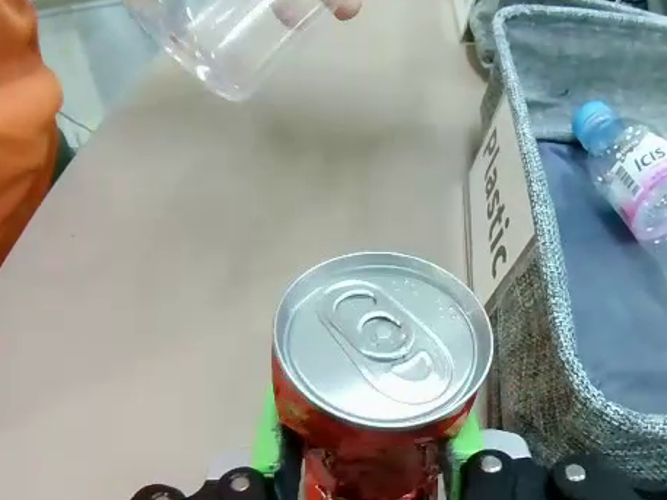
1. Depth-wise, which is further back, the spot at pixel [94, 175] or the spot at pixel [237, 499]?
spot at pixel [94, 175]
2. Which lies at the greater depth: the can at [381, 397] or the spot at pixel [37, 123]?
spot at pixel [37, 123]
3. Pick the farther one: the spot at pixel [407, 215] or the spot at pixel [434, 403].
spot at pixel [407, 215]
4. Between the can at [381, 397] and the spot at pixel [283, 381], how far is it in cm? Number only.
2.2
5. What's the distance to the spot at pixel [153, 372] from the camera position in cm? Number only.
24.9
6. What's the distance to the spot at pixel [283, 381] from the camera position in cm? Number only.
11.4
